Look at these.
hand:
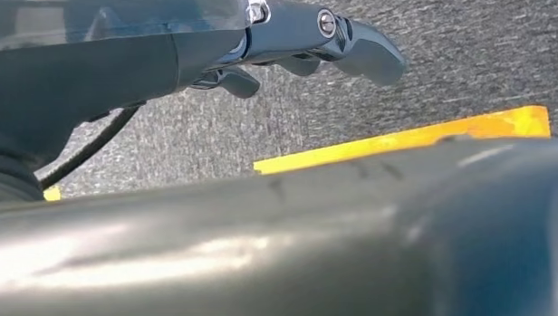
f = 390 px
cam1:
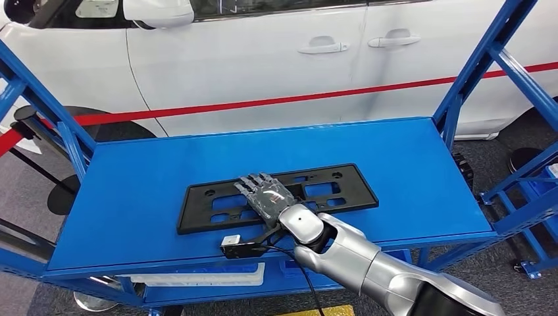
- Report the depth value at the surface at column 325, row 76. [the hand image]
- 24.9 cm
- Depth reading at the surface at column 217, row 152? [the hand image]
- 29.8 cm
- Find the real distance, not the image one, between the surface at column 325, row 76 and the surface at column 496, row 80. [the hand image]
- 9.9 cm
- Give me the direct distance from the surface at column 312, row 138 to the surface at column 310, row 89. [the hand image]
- 3.2 cm
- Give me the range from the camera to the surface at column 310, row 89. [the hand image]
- 25.5 cm
